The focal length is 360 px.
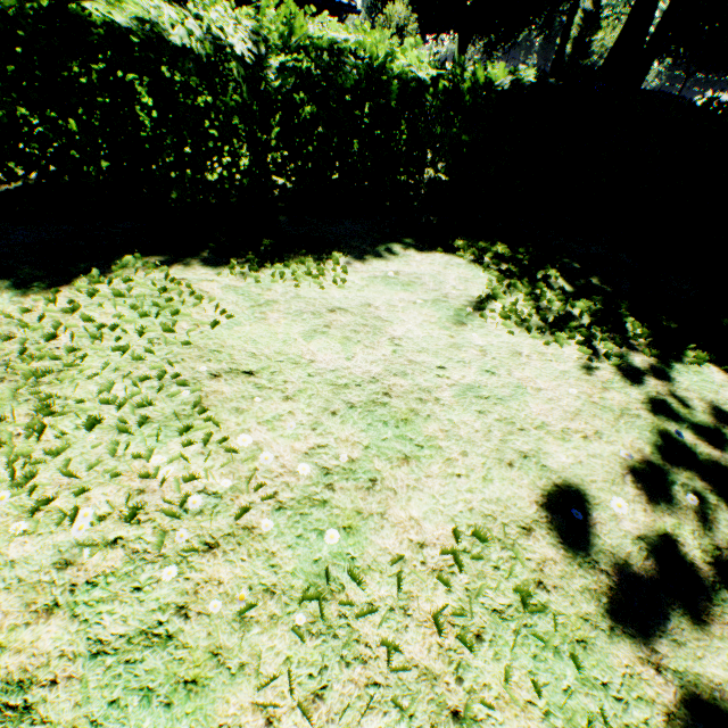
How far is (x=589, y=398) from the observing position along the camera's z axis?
3139 mm

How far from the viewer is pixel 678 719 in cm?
159

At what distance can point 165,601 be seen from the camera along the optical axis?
1.63 m

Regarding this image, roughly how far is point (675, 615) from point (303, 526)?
201cm

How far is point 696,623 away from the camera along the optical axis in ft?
6.19

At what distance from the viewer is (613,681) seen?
1667 mm

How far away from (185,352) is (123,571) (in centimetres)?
161

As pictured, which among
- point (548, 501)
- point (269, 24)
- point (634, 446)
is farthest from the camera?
point (269, 24)

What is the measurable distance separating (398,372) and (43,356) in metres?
2.72

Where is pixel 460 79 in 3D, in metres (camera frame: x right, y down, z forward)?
(1.62, -4.80, 6.14)

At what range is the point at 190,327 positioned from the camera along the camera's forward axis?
3.13 meters

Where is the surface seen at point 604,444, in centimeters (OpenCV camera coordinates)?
(180, 60, 273)

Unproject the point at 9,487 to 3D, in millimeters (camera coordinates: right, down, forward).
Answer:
(-1921, 669, 1974)

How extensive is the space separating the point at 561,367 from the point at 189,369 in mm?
3262

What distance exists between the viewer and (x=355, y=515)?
2.08 meters

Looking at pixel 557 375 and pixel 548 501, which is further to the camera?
pixel 557 375

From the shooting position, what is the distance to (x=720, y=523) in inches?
91.5

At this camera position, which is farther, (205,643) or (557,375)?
(557,375)

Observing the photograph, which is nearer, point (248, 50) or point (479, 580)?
point (479, 580)

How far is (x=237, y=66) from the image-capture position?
4211mm

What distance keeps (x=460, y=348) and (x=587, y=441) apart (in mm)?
1284

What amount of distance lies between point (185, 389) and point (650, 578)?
122 inches

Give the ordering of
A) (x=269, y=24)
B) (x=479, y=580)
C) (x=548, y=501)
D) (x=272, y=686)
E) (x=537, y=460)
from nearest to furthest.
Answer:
(x=272, y=686), (x=479, y=580), (x=548, y=501), (x=537, y=460), (x=269, y=24)
